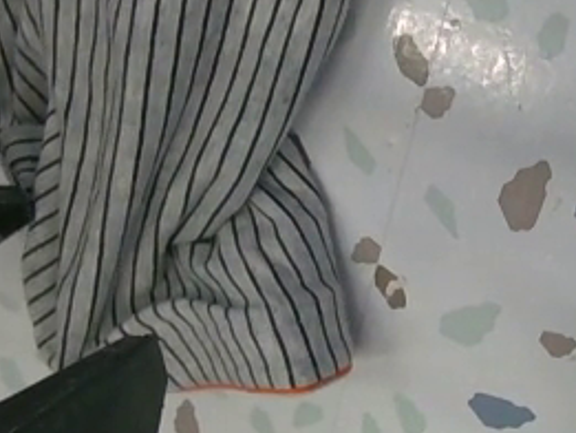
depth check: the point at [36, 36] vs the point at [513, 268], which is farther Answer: point at [36, 36]
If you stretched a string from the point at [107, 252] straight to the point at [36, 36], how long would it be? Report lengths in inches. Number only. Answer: 3.1
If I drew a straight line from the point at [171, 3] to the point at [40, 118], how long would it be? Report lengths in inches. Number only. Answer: 3.7
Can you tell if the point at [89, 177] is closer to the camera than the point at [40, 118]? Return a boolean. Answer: true
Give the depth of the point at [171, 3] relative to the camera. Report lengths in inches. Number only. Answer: 8.7
